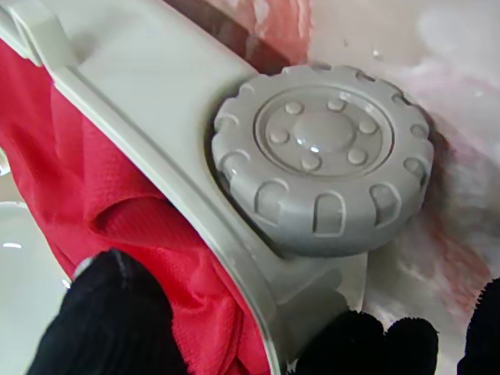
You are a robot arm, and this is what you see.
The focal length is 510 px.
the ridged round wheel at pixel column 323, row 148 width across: 5.1cm
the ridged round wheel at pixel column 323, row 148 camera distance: 11.7cm
